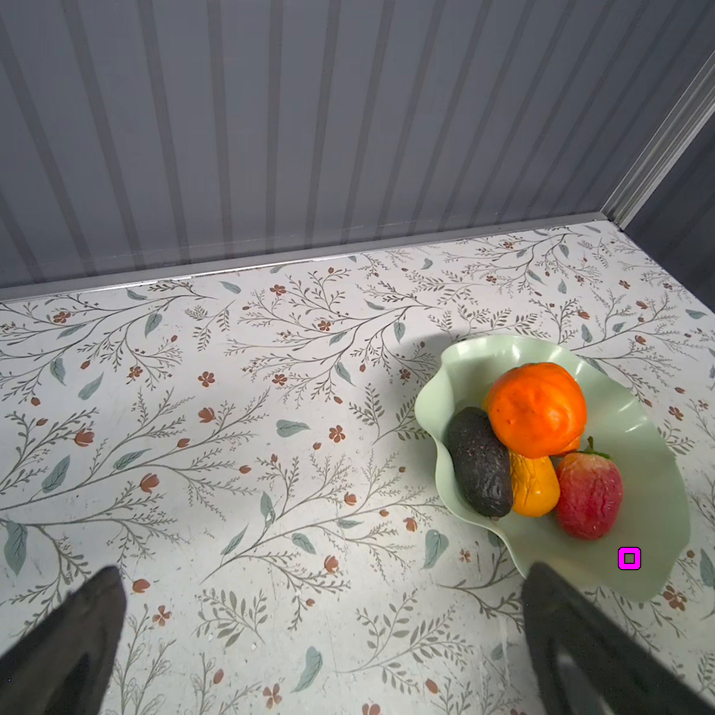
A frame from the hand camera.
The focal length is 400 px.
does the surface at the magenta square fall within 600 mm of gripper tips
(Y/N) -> Y
